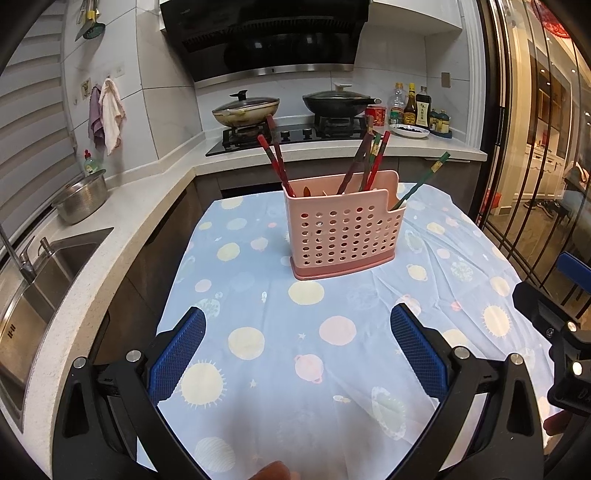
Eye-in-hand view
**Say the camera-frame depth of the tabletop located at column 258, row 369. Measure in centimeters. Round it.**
25 cm

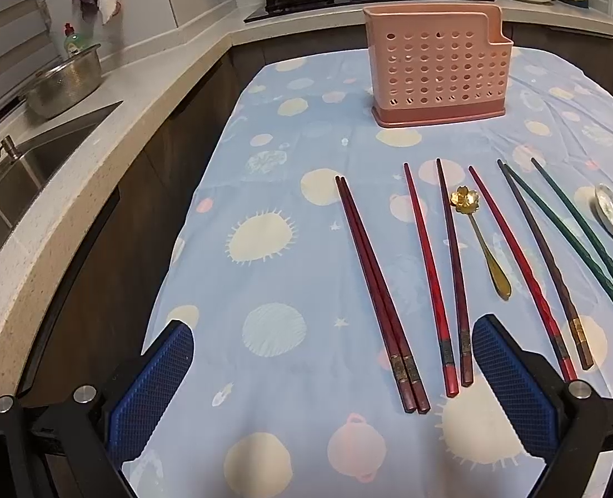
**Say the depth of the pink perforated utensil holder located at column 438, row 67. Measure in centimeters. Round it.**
34 cm

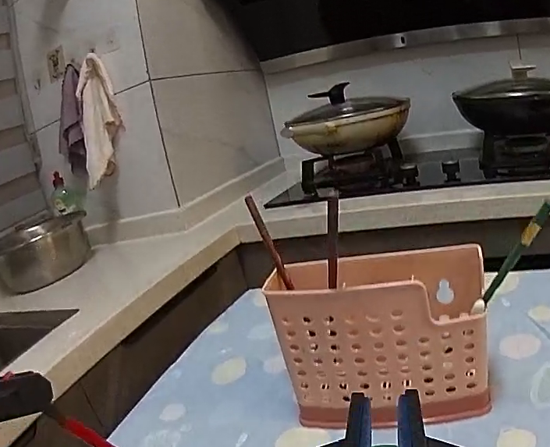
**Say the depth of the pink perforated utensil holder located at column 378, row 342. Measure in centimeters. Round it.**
39 cm

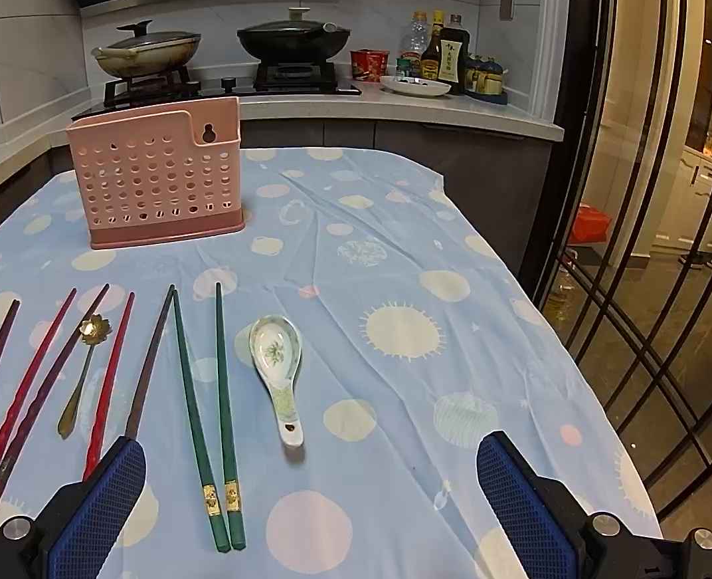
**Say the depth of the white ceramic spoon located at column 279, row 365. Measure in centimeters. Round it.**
29 cm

